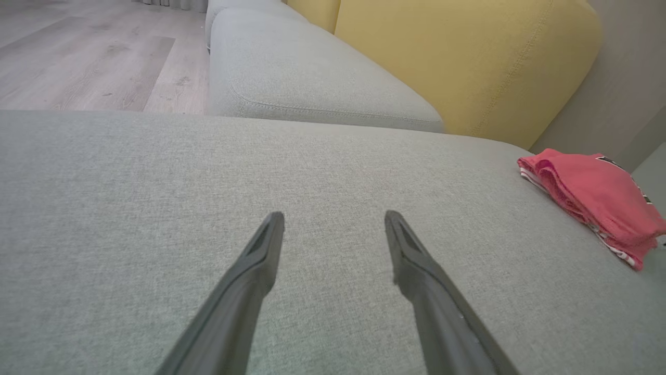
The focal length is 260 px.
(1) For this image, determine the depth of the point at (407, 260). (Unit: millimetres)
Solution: ~80 mm.
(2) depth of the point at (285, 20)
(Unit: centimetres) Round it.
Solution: ~108 cm.
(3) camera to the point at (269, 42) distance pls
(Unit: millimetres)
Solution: ~695 mm.
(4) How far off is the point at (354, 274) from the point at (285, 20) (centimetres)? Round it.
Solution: ~125 cm.
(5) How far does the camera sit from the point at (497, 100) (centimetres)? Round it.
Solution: ~62 cm.
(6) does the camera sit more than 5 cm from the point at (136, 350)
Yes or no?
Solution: Yes.
